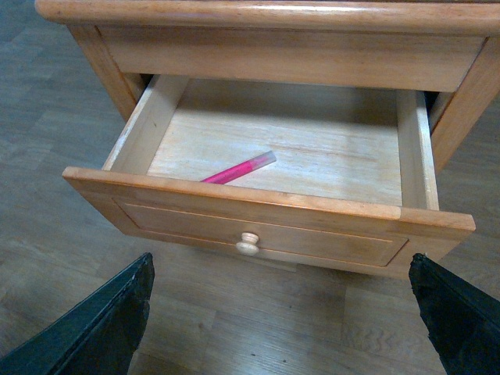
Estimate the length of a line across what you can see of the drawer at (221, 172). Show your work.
True size ≈ 35.0 cm
Opposite edges: (104, 165), (435, 185)
Apparent size = √((435 - 104)² + (185 - 165)²) = 332 px
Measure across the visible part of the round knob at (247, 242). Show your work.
True size ≈ 2.2 cm
Opposite edges: (247, 233), (247, 255)
Apparent size = 255 - 233 = 22 px
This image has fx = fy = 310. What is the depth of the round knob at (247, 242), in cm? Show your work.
Depth = focal length × true size / apparent size = 310 × 2.2 / 22 = 31.0 cm
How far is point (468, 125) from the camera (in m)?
0.338
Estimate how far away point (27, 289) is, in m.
0.687
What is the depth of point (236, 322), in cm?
60.0
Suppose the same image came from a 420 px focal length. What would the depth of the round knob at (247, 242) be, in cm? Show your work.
Depth = focal length × true size / apparent size = 420 × 2.2 / 22 = 42.0 cm
